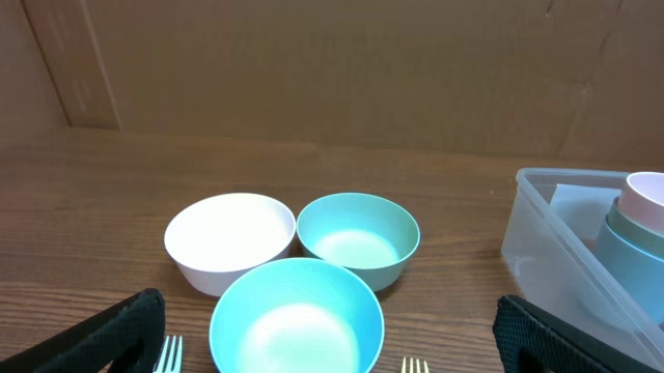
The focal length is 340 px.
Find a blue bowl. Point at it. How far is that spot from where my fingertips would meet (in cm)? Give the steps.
Where the fingertips would meet: at (329, 306), depth ≈ 9.5 cm
Blue bowl: at (298, 322), depth ≈ 27.8 cm
Ahead = object depth - fingertip depth = 27.8 - 9.5 = 18.3 cm
Right of the fingertips ≈ -2.8 cm
Down from the fingertips ≈ 7.8 cm
Total distance = √(ahead² + right² + down²) = √(18.3² + (-2.8)² + 7.8²) = 20.1 cm
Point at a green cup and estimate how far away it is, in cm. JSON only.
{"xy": [635, 233], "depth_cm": 24.9}
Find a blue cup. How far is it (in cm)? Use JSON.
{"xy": [635, 267], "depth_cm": 25.4}
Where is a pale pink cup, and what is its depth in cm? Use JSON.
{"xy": [641, 197], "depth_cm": 24.3}
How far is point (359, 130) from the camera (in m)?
0.605
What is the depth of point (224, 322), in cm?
24.0
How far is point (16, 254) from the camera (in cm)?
34.2
